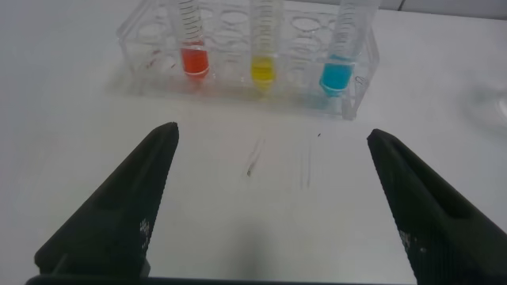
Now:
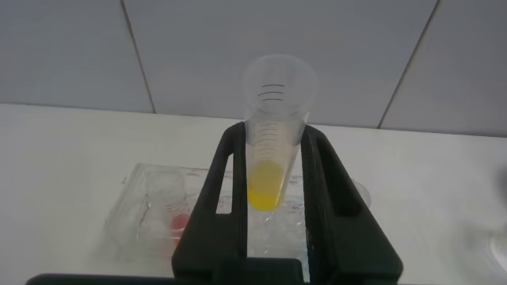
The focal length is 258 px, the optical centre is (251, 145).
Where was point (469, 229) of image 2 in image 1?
[480, 90]
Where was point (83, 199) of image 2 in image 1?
[95, 52]
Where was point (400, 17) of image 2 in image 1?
out of view
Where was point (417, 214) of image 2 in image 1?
[429, 77]
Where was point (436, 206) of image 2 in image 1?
[449, 72]
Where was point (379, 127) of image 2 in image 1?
[399, 9]
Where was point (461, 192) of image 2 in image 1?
[478, 63]
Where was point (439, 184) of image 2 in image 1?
[456, 56]
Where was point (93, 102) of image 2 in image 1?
out of view
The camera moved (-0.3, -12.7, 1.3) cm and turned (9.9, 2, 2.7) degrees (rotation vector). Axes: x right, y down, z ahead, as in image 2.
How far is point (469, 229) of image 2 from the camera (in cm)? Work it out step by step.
In image 1: (480, 90)
Lens distortion: small
Corrected for the turn = (480, 90) rotated by (-9.9, -2, -2.7) degrees = (458, 126)
Parallax in y = 126 - 229 = -103 px
Pixels from centre = 126 - 145 = -19 px
Depth = (focal length * move down - pixels from centre * move ahead) / parallax = (258 * (-12.7) - (-19) * 1.3) / (-103) = (-3276.6 - (-24.7)) / (-103) = -3251.9 / (-103) = 31.6 cm
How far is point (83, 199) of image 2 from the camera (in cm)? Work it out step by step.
In image 1: (95, 52)
Lens distortion: small
Corrected for the turn = (95, 52) rotated by (-9.9, -2, -2.7) degrees = (86, 106)
Parallax in y = 106 - 199 = -93 px
Pixels from centre = 106 - 145 = -39 px
Depth = (focal length * move down - pixels from centre * move ahead) / parallax = (258 * (-12.7) - (-39) * 1.3) / (-93) = (-3276.6 - (-50.7)) / (-93) = -3225.9 / (-93) = 34.7 cm
